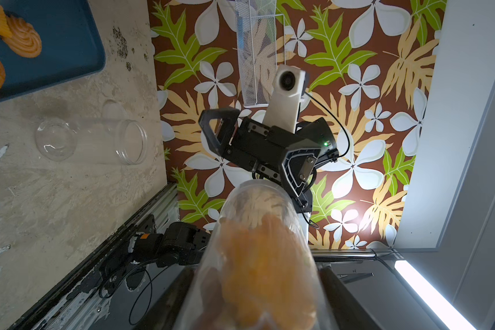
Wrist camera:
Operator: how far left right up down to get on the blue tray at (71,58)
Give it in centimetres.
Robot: Left 29.4 cm, up 9.9 cm.
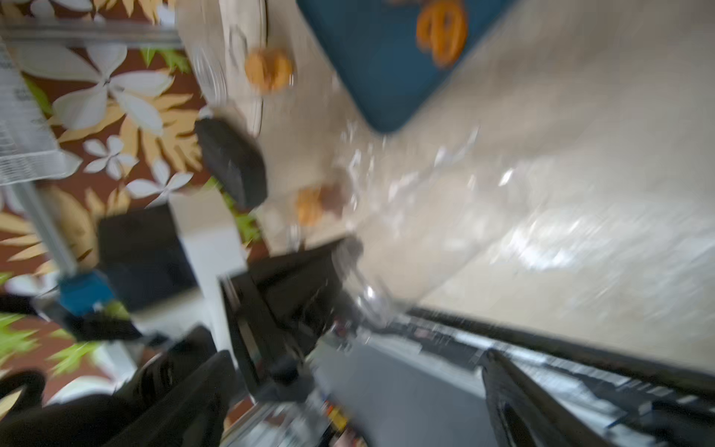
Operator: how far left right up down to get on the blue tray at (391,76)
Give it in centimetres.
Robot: Right 3.4 cm, up 9.8 cm.
